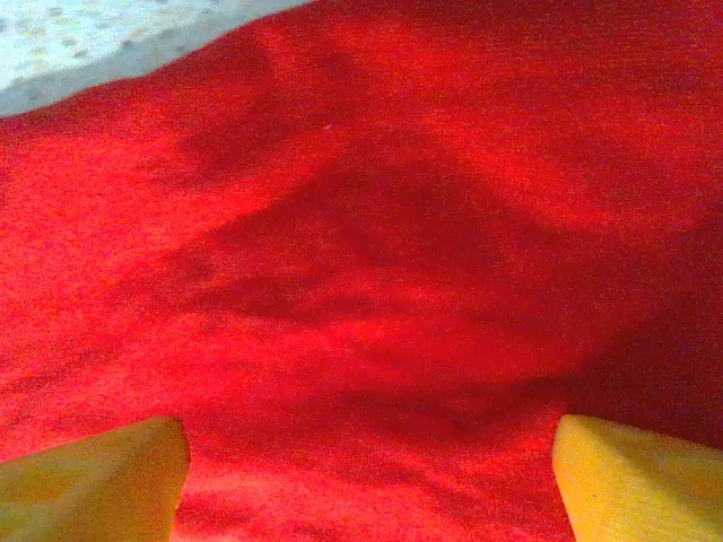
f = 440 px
(1) Compute the depth of point (235, 472) in camera coordinates.
Solution: 0.12 metres
(2) Would you say point (444, 492) sits under 0.06 metres away from the camera? Yes or no?
Solution: no
(3) is the camera less than 0.23 metres away from point (0, 148)
Yes or no?
Solution: yes
(4) From this vantage point, how far off is point (259, 378)?
Solution: 0.11 metres
(5) Let me check the distance from point (590, 213) to point (259, 378).
Solution: 0.08 metres
(6) What is the depth value of point (165, 164)?
Solution: 0.10 metres
(7) Find the distance between point (519, 473) and the camera.
Solution: 0.10 metres
(8) camera to point (590, 213) distance pls
Solution: 0.08 metres
